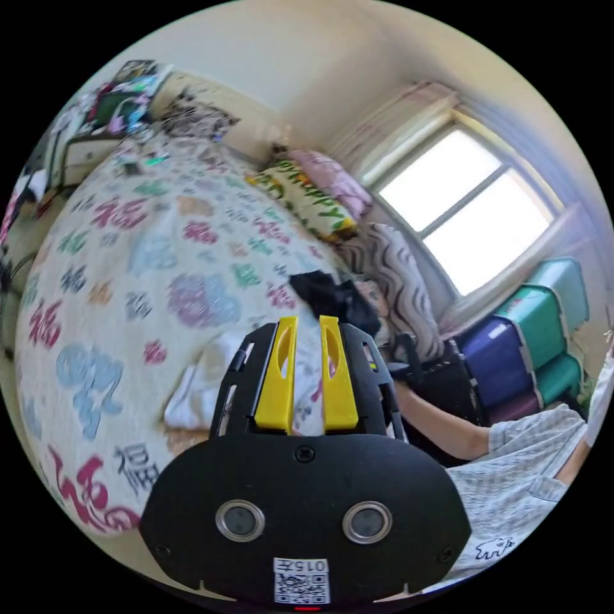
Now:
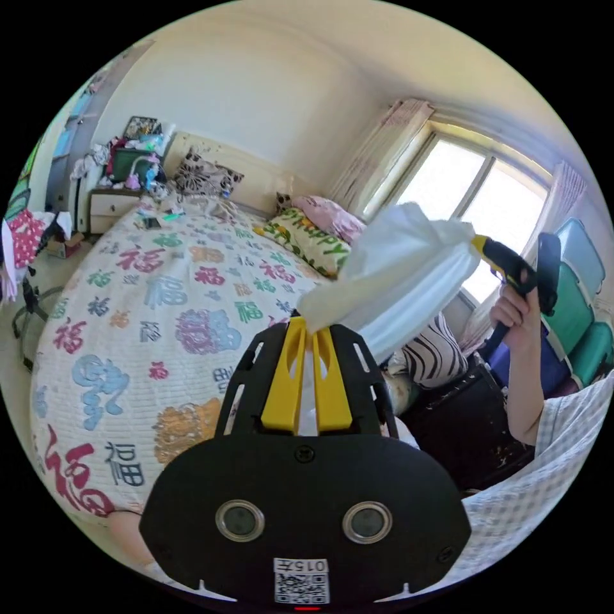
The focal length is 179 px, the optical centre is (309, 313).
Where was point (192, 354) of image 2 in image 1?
[190, 329]
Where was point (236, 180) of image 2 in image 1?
[230, 123]
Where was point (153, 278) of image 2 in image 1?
[135, 236]
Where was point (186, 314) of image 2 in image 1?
[178, 280]
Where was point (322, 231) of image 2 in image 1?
[319, 190]
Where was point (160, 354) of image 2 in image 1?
[154, 332]
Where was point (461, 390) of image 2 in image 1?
[435, 372]
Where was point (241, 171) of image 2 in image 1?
[237, 114]
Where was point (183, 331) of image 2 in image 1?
[176, 302]
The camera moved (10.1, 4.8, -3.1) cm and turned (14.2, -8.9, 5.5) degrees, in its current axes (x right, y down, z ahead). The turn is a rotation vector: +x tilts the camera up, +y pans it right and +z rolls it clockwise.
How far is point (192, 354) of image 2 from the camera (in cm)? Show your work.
In image 1: (190, 329)
Lens distortion: too large to triangulate
Estimated depth ≈ 41.9 cm
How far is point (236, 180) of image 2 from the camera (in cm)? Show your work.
In image 1: (230, 123)
Lens distortion: too large to triangulate
Estimated depth ≈ 146.8 cm
